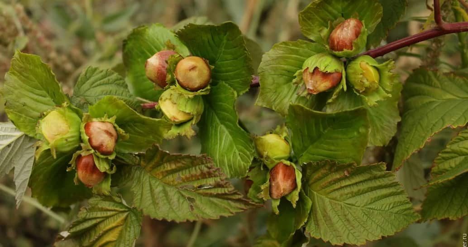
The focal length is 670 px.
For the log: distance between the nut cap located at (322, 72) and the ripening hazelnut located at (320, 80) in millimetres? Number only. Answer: 4
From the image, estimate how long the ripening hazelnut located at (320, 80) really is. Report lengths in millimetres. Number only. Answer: 19
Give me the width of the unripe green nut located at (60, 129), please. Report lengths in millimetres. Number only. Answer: 20
